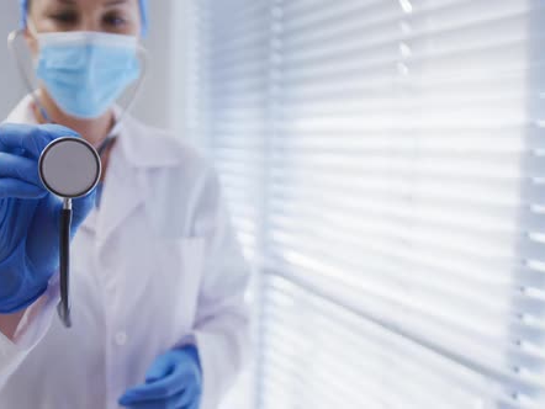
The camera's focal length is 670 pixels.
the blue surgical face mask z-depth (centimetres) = 79.7
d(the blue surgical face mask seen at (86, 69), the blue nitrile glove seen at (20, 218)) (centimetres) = 25.1
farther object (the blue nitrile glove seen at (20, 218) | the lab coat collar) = lab coat collar
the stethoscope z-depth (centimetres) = 54.0
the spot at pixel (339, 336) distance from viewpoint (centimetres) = 93.4
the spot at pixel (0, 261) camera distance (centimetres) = 60.4
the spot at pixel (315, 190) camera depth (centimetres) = 98.9
